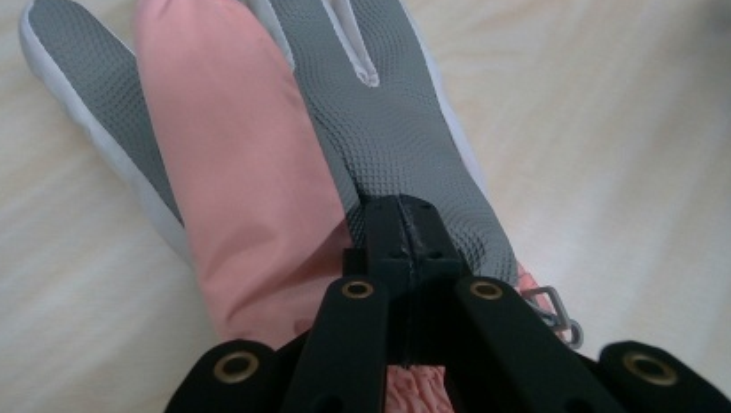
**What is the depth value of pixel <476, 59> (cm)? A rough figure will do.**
17 cm.

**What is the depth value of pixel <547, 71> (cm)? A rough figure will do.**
17 cm.

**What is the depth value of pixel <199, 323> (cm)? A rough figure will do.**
11 cm.

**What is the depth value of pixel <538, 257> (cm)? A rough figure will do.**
15 cm.

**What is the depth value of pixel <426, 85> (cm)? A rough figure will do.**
15 cm.

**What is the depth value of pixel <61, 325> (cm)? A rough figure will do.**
11 cm.

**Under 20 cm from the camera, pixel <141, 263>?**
Yes.

